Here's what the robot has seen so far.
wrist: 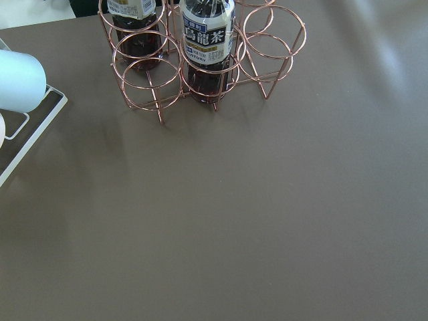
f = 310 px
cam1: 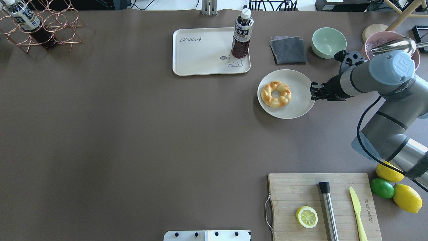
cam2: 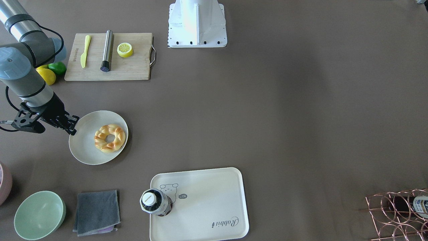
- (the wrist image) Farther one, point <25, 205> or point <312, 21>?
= point <312, 21>
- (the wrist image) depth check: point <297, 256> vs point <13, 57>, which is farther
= point <297, 256>
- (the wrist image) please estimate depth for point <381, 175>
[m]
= 0.498
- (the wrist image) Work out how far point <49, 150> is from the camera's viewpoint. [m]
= 0.462
